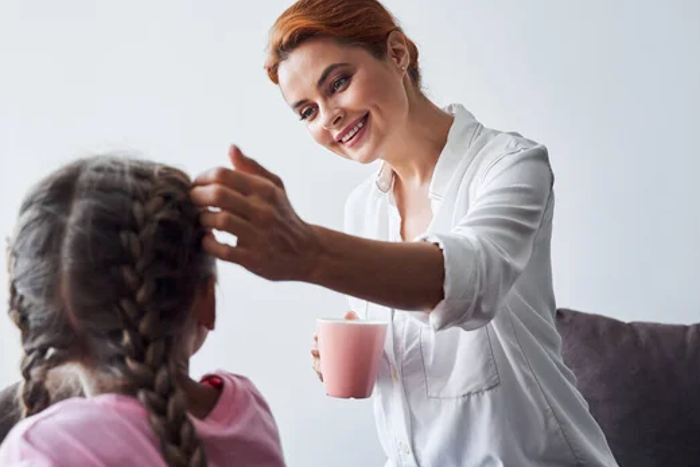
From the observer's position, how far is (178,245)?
2.51 feet

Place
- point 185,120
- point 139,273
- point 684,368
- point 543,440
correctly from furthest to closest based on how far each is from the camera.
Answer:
point 185,120 > point 684,368 > point 543,440 > point 139,273

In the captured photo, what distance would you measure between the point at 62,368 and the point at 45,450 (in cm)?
18

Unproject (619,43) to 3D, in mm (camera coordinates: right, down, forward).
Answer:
(622, -438, 1890)

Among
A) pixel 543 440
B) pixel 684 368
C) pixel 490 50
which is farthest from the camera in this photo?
pixel 490 50

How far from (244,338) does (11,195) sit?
0.93 meters

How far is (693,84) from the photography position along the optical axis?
6.00ft

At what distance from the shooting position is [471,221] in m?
1.00

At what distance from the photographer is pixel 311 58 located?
1.32m

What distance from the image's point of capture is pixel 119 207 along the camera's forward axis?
29.6 inches

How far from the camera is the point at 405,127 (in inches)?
54.6

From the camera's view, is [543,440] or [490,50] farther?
[490,50]

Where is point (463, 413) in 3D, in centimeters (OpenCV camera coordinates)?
(17, 26, 119)

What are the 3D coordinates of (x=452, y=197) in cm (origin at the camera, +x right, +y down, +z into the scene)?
(16, -6, 127)

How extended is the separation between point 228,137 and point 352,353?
4.10ft

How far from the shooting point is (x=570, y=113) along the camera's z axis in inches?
76.0

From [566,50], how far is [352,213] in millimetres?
734

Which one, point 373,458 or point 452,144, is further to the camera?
point 373,458

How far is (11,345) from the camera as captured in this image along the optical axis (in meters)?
2.59

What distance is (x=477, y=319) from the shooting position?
95cm

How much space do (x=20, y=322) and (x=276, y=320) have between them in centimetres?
145

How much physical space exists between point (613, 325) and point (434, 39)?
0.83 meters

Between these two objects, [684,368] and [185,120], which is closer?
[684,368]
